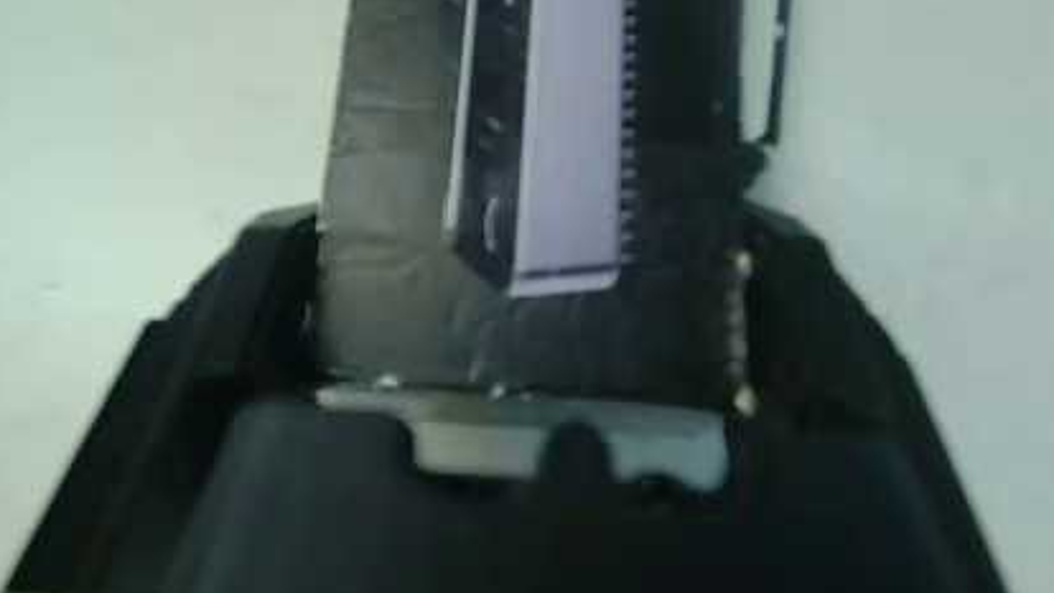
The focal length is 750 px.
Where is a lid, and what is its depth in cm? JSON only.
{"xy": [535, 52], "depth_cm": 10.5}
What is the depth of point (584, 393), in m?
0.09
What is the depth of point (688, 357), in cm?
9.2
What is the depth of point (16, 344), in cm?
13.6
